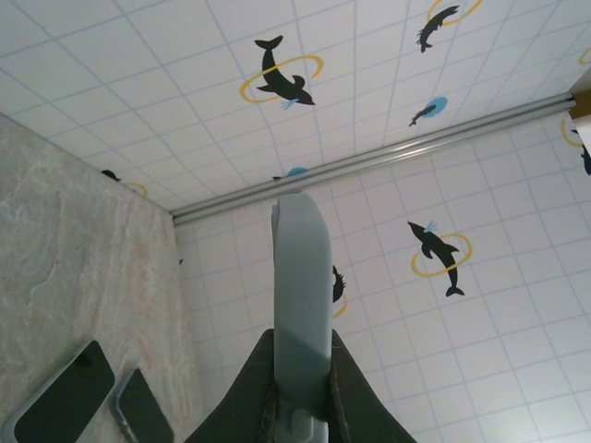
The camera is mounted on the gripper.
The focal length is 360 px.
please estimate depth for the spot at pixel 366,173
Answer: Close to 33.7 in.
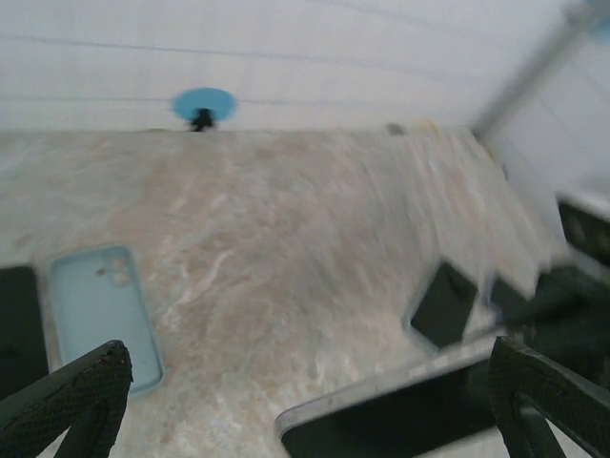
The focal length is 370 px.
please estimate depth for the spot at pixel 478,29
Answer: Close to 23.7 in.
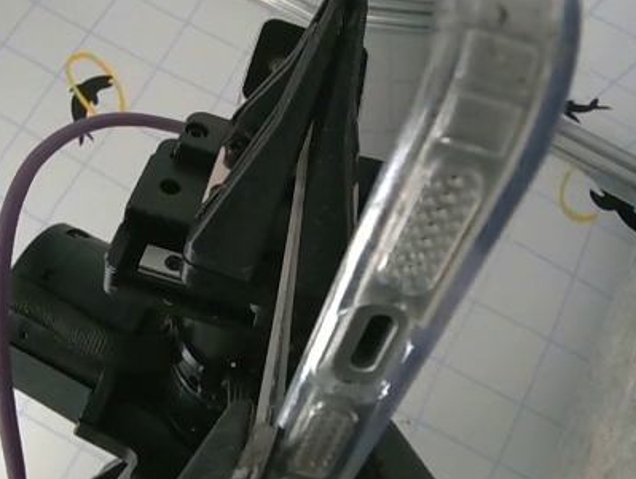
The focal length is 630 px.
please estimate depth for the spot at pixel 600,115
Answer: Close to 29.7 in.
